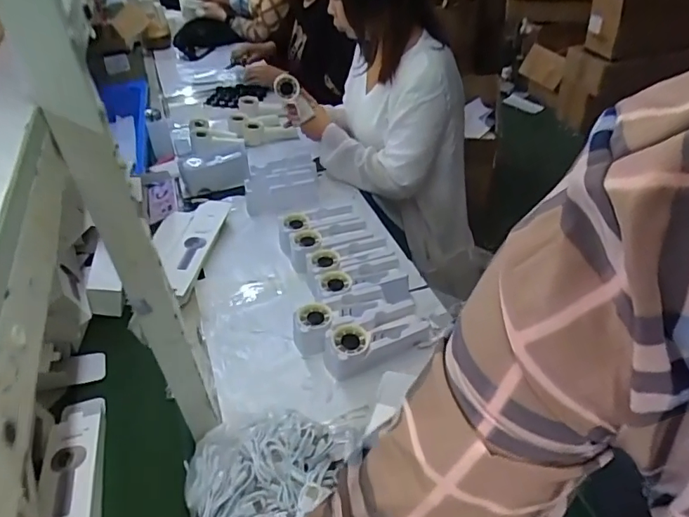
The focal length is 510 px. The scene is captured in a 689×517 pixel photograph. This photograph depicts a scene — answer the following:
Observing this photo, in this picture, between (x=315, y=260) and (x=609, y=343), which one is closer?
(x=609, y=343)

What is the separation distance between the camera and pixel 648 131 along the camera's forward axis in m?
0.183

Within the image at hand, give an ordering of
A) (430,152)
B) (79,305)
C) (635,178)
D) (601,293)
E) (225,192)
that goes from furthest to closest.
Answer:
(225,192)
(430,152)
(79,305)
(601,293)
(635,178)

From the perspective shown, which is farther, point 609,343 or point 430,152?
point 430,152

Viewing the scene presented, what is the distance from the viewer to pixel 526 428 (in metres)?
0.229

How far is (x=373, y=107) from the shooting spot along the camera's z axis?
3.776 feet

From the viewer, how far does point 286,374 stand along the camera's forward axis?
0.798 meters

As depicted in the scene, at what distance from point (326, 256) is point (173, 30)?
1.836 meters

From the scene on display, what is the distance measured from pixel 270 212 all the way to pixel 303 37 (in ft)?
2.646

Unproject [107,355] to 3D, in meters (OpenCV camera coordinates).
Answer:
(-0.412, 0.169, 0.864)

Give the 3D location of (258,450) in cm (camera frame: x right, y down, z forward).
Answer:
(-10.9, 24.3, 63.7)

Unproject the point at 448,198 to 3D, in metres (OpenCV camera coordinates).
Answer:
(0.250, -0.145, 1.240)

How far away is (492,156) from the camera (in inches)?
81.10

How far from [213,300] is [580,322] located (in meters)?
0.797

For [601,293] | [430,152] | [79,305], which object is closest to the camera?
[601,293]

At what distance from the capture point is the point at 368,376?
777 mm

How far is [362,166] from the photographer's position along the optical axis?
1142mm

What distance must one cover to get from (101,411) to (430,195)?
2.638ft

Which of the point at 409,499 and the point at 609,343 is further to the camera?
the point at 409,499

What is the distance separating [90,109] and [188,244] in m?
0.608

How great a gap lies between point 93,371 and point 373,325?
47.4 cm

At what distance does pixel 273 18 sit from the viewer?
2069 millimetres

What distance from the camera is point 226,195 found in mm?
1204
